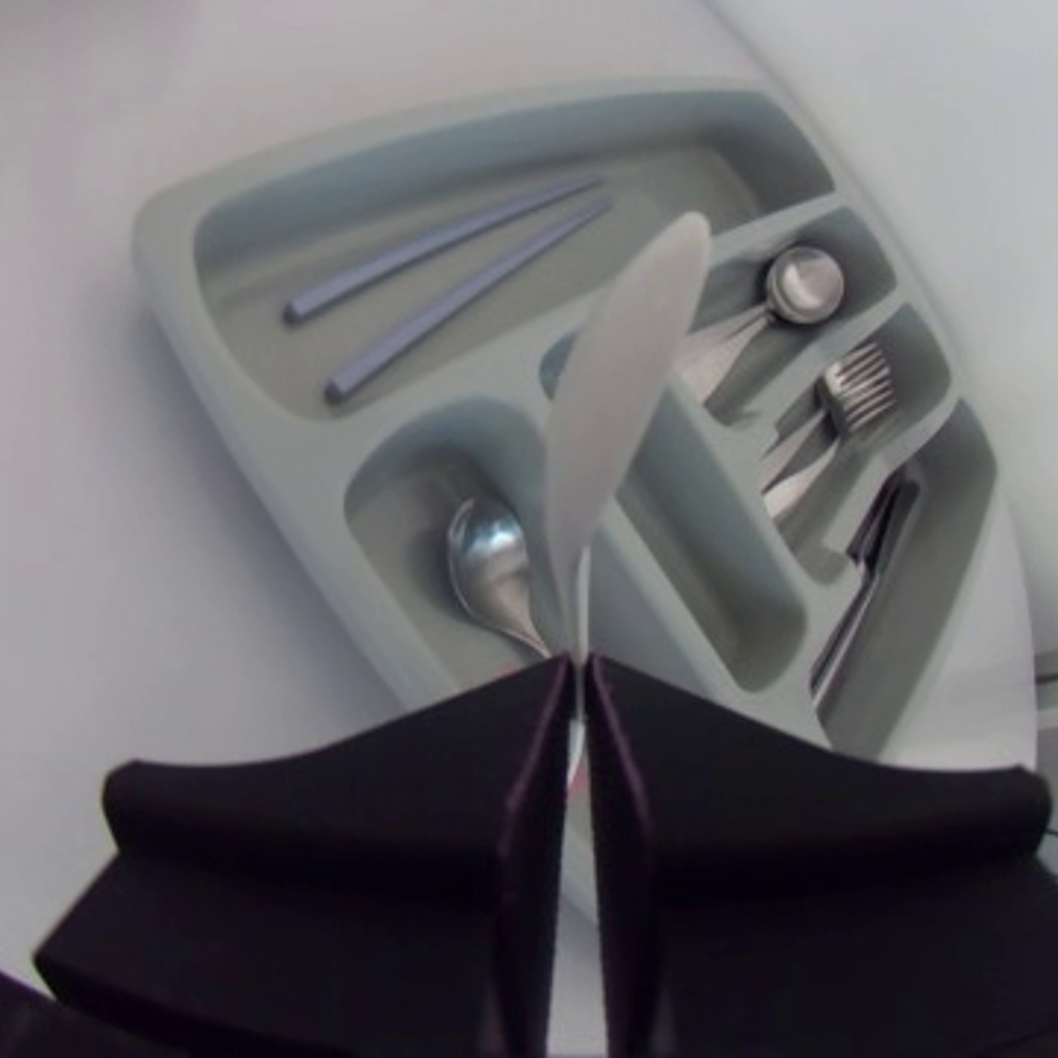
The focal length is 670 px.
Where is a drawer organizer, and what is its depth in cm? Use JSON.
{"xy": [180, 227], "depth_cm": 13.8}
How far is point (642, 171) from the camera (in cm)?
32.1
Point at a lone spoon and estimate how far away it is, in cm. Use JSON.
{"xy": [492, 559], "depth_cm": 18.5}
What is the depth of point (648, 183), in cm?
32.0
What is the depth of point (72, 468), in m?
0.136
